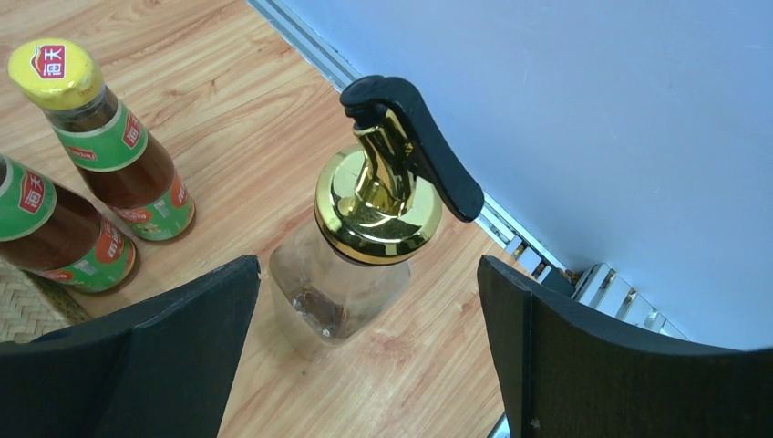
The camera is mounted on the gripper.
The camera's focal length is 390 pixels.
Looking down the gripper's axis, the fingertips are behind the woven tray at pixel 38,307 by 5.6 centimetres.
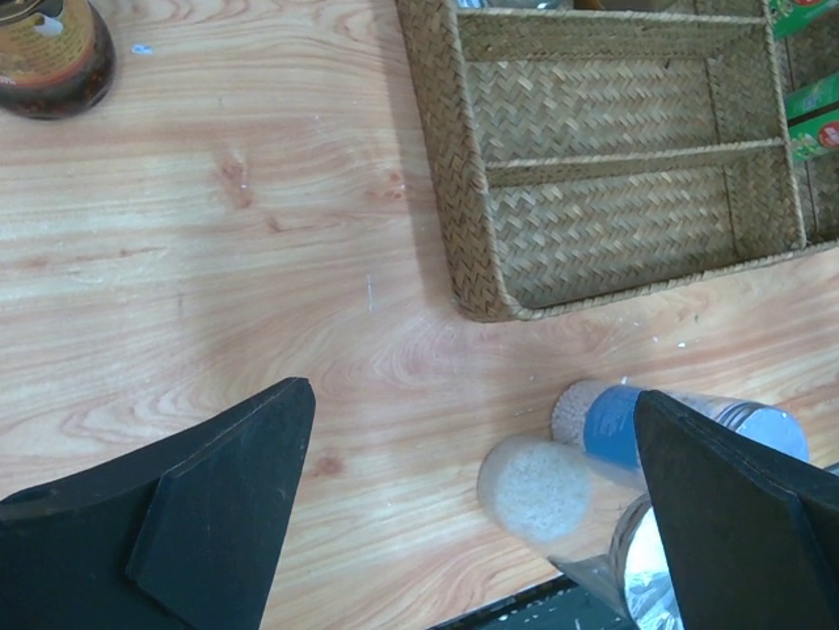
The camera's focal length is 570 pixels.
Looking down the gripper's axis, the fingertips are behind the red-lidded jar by 13.1 centimetres.
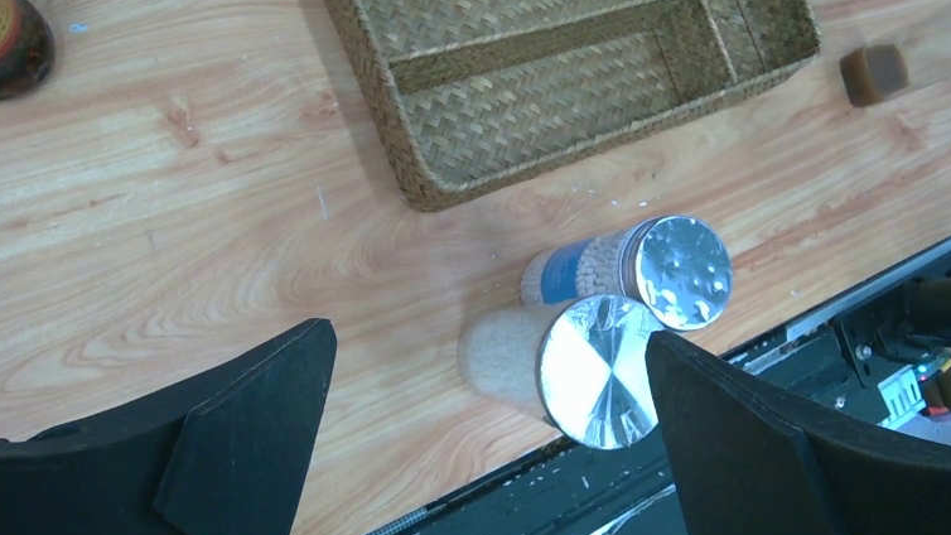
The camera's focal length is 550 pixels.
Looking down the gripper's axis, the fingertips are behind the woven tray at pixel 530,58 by 30.1 centimetres.
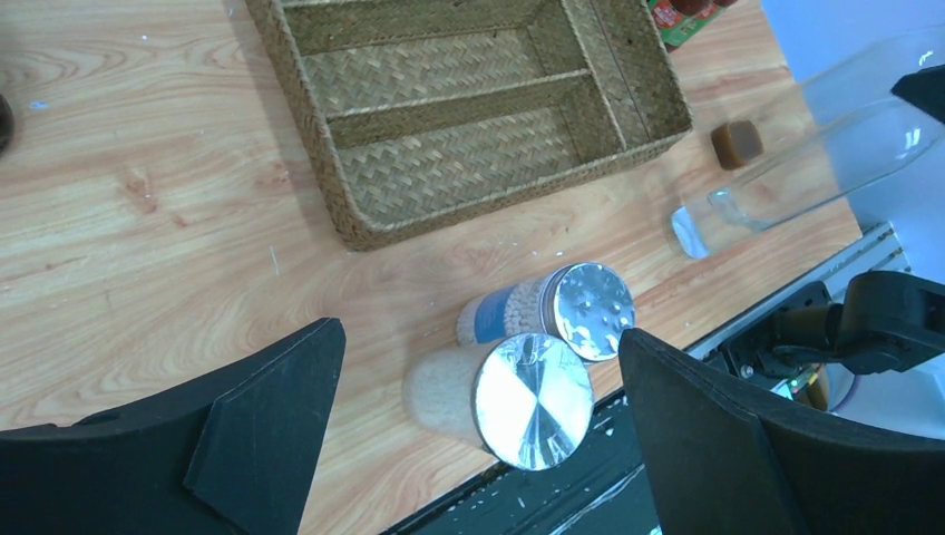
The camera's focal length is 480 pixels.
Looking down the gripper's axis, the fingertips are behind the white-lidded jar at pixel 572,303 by 7.7 centimetres.
